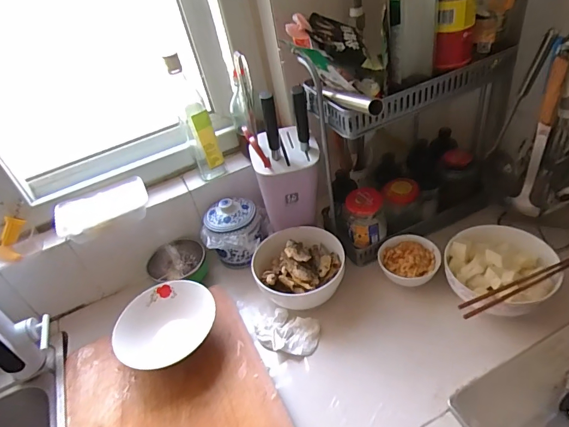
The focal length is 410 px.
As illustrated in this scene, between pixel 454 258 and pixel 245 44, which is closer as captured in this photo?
pixel 454 258

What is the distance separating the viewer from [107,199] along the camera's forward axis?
0.837m

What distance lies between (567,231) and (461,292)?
30.4cm

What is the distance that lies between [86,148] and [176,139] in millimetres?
222

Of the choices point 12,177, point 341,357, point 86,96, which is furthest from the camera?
point 86,96

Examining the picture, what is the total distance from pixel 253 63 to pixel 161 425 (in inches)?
26.74

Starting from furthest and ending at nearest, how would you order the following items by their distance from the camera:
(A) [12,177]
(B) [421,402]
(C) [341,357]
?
(A) [12,177] → (C) [341,357] → (B) [421,402]

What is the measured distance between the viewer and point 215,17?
2.622ft

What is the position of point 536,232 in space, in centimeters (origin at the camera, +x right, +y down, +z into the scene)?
(49.4, 3.8, 79.4)

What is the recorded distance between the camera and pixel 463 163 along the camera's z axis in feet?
2.716

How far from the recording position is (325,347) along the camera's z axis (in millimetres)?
692

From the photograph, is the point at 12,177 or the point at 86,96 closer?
the point at 12,177

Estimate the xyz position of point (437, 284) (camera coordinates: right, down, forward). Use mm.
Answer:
(273, 127, 724)

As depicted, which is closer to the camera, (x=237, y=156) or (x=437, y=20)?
(x=437, y=20)

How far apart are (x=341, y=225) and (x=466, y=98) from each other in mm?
468

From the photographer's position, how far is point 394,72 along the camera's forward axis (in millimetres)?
632

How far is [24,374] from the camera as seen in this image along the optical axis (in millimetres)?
767

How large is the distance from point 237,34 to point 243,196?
1.078ft

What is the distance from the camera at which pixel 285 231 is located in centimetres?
82.7

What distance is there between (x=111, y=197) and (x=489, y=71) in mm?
748

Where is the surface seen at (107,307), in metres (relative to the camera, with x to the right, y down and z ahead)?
(-0.390, 0.208, 0.891)

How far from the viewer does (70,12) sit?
0.974m

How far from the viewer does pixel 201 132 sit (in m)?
0.785
